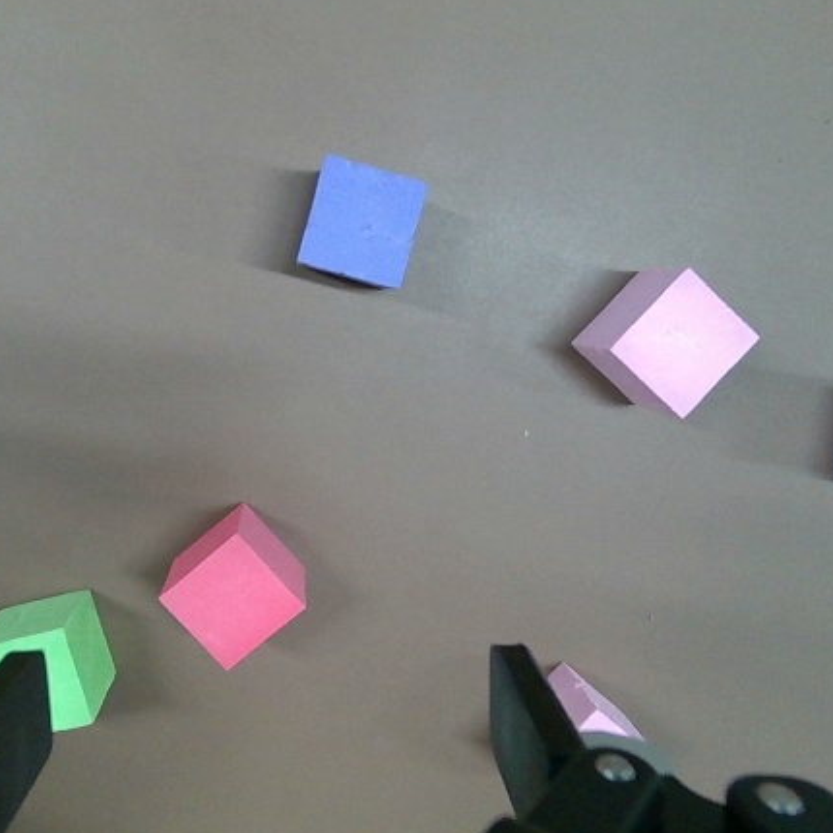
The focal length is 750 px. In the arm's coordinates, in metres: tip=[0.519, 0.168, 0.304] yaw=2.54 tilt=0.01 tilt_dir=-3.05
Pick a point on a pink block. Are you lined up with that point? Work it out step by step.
Pink block: at (235, 584)
Going straight down, the gripper lands at: (294, 423)
Offset right in the picture: about -0.034 m
Offset up in the picture: about -0.081 m
Picture right, in the arm's axes = (cos(yaw), sin(yaw)) = (cos(2.54), sin(2.54)) = (-0.824, 0.566)
Picture up, in the arm's axes = (-sin(yaw), cos(yaw)) = (-0.566, -0.824)
Move = offset right * picture right + offset up * picture up = -0.034 * (-0.824, 0.566) + (-0.081) * (-0.566, -0.824) = (0.074, 0.048) m
Goal = tip + move = (0.519, 0.168) + (0.074, 0.048) = (0.593, 0.216) m
Distance to move = sqrt(0.074^2 + 0.048^2) = 0.088 m
Lined up (within 0.02 m)? 0.088 >= 0.02, so no
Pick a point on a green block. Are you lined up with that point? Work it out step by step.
Green block: at (59, 626)
Going straight down, the gripper lands at: (294, 423)
Offset right in the picture: about -0.136 m
Offset up in the picture: about -0.106 m
Picture right, in the arm's axes = (cos(yaw), sin(yaw)) = (cos(2.54), sin(2.54)) = (-0.824, 0.566)
Picture up, in the arm's axes = (-sin(yaw), cos(yaw)) = (-0.566, -0.824)
Move = offset right * picture right + offset up * picture up = -0.136 * (-0.824, 0.566) + (-0.106) * (-0.566, -0.824) = (0.172, 0.010) m
Goal = tip + move = (0.519, 0.168) + (0.172, 0.010) = (0.691, 0.178) m
Distance to move = sqrt(0.172^2 + 0.010^2) = 0.172 m
Lined up (within 0.02 m)? 0.172 >= 0.02, so no
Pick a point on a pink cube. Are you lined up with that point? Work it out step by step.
Pink cube: at (584, 704)
Going straight down, the gripper lands at: (294, 423)
Offset right in the picture: about 0.171 m
Offset up in the picture: about -0.169 m
Picture right, in the arm's axes = (cos(yaw), sin(yaw)) = (cos(2.54), sin(2.54)) = (-0.824, 0.566)
Picture up, in the arm's axes = (-sin(yaw), cos(yaw)) = (-0.566, -0.824)
Move = offset right * picture right + offset up * picture up = 0.171 * (-0.824, 0.566) + (-0.169) * (-0.566, -0.824) = (-0.045, 0.236) m
Goal = tip + move = (0.519, 0.168) + (-0.045, 0.236) = (0.474, 0.404) m
Distance to move = sqrt((-0.045)^2 + 0.236^2) = 0.240 m
Lined up (within 0.02 m)? 0.240 >= 0.02, so no
